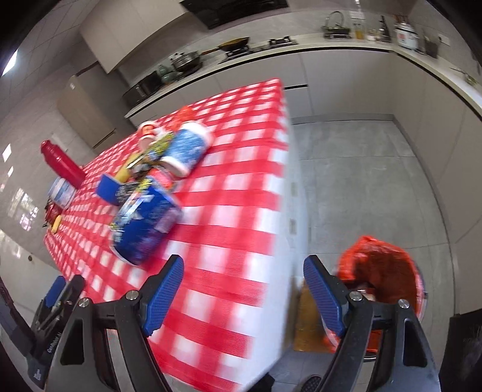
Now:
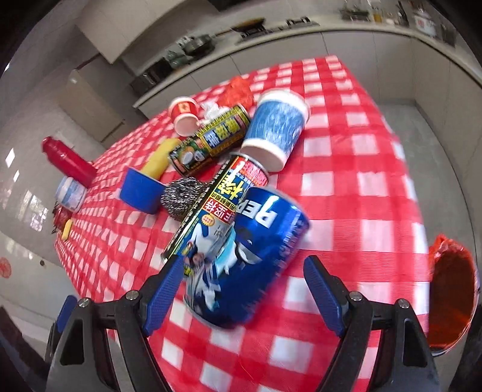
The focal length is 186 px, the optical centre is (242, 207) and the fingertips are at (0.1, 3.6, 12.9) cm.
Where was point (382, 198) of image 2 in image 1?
[240, 191]
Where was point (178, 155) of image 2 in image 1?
[132, 166]
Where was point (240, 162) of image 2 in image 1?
[154, 171]
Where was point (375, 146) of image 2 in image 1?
[254, 154]
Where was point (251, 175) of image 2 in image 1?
[161, 179]
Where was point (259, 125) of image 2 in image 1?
[169, 147]
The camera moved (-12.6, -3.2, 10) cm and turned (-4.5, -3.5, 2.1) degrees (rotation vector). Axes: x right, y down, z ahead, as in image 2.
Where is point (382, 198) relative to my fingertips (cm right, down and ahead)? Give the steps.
Match in image 1: (240, 191)
Lens distortion: too large to triangulate
Depth by eye ≈ 14.4 cm
Right of the camera ≈ 13.7 cm
Down from the camera ≈ -0.9 cm
Offset = (right, down, depth) - fingertips = (13.7, -0.9, 14.4) - (0.1, 3.6, 12.9) = (13.6, -4.5, 1.5) cm
Would closing now pinch that exact spot? no
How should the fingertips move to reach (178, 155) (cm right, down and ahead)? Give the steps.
Match in image 1: (132, 166)
Lens distortion: too large to triangulate
Depth by eye ≈ 24.7 cm
Right of the camera ≈ -9.3 cm
Down from the camera ≈ -7.4 cm
Offset = (right, down, depth) - fingertips = (-9.3, -7.4, 24.7) - (0.1, 3.6, 12.9) = (-9.4, -11.0, 11.8) cm
Would closing now pinch that exact spot? no
